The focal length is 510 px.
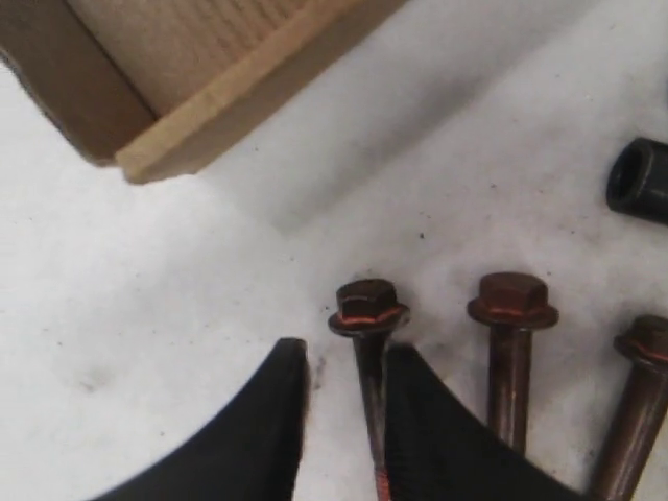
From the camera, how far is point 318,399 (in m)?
0.142

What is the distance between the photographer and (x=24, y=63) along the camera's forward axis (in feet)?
0.337

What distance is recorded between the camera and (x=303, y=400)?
0.111 m

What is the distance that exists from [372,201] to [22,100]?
97mm

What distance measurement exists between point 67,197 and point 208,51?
5.5cm

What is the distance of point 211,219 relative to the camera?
5.45 inches

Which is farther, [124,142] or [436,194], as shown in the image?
[436,194]

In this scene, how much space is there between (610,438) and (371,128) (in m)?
0.098

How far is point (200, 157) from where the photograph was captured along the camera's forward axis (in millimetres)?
120

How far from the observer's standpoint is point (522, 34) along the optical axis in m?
0.126

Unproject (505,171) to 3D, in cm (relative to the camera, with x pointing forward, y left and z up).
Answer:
(13.1, -4.3, 1.4)

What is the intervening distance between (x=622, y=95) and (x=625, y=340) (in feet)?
0.194

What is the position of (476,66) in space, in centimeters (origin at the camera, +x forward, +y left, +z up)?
(12.8, -3.5, 4.0)

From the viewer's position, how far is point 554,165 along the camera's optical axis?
12.9 centimetres

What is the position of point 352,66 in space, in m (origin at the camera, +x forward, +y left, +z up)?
(0.131, -0.004, 0.041)

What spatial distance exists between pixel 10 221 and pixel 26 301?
0.074ft

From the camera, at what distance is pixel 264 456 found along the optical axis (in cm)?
7.0

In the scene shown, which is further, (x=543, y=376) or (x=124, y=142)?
(x=543, y=376)

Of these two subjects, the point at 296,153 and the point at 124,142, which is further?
the point at 296,153

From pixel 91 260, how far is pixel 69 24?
0.199ft

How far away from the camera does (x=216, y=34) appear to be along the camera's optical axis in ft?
0.430
